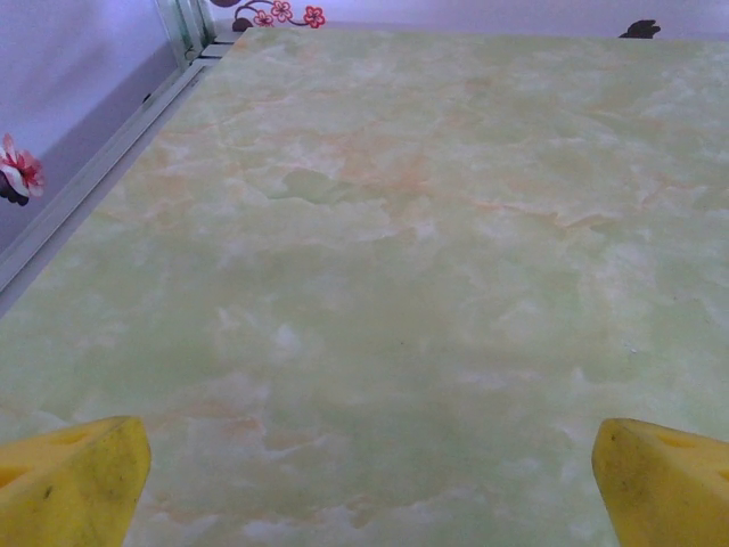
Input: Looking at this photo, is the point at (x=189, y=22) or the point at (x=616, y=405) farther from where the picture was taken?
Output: The point at (x=189, y=22)
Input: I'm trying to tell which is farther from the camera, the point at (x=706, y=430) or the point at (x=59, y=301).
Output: The point at (x=59, y=301)
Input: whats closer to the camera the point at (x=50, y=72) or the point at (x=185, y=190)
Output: The point at (x=185, y=190)
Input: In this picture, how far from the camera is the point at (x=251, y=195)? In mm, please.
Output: ~250 millimeters
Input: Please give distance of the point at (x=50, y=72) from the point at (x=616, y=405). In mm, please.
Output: ~381 millimeters
